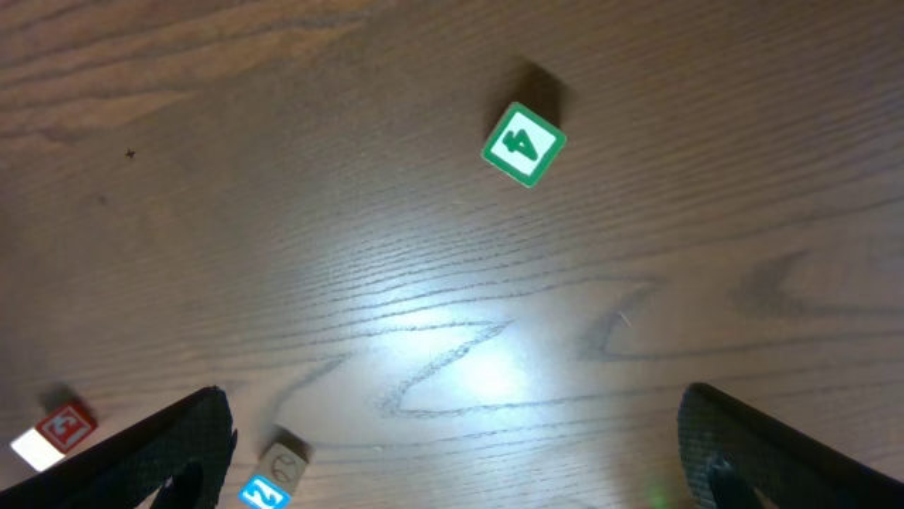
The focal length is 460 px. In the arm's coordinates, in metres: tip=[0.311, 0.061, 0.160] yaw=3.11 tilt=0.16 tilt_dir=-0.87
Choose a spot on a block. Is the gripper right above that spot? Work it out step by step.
Block: pixel (526, 142)
Where the gripper would land: (482, 220)
Gap right in the image ~ 0.022 m
Gap up in the image ~ 0.046 m
Image right, in the arm's axes = (cos(yaw), sin(yaw)) = (cos(3.11), sin(3.11)) = (-1.000, 0.032)
Image up, in the arm's axes = (-sin(yaw), cos(yaw)) = (-0.032, -1.000)
Move = gap right * image right + gap up * image up = 0.022 * (-1.000, 0.032) + 0.046 * (-0.032, -1.000) = (-0.023, -0.045) m
Target = tip + move = (0.311, 0.061) + (-0.023, -0.045) = (0.288, 0.016) m
Distance to move = sqrt((-0.023)**2 + (-0.045)**2) = 0.051 m
Lined up (within 0.02 m)? 0.051 >= 0.02, so no
